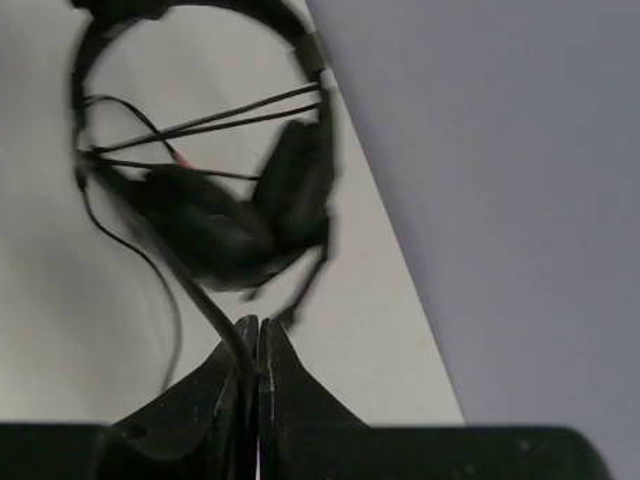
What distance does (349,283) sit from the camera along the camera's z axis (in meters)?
0.641

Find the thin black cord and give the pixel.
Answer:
(199, 300)

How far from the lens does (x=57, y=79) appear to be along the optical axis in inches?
18.54

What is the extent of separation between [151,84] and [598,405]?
1.844 ft

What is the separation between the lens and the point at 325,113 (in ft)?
1.109

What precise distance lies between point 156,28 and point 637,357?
57.6cm

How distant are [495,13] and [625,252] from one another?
26.0 cm

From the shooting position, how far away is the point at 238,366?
10.4cm

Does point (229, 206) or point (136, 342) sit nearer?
point (229, 206)

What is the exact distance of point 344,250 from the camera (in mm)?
650

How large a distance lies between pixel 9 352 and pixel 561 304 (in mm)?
520

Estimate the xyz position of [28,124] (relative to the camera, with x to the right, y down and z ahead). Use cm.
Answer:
(-24.1, -9.5, 44.4)

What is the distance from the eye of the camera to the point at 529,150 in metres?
0.570

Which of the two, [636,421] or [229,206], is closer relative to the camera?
[229,206]

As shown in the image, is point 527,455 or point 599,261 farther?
point 599,261

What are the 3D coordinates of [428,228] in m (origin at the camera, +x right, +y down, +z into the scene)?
(0.128, -0.014, 0.670)

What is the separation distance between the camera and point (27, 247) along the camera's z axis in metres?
0.417

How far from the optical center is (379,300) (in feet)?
2.187
